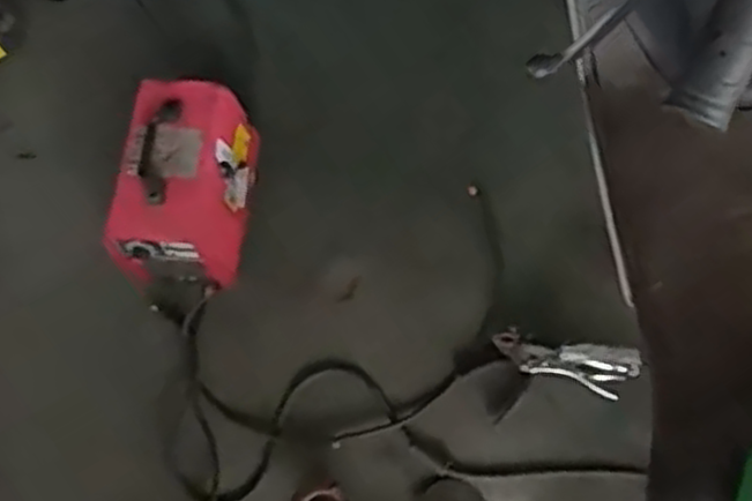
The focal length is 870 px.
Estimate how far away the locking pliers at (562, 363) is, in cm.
126.2
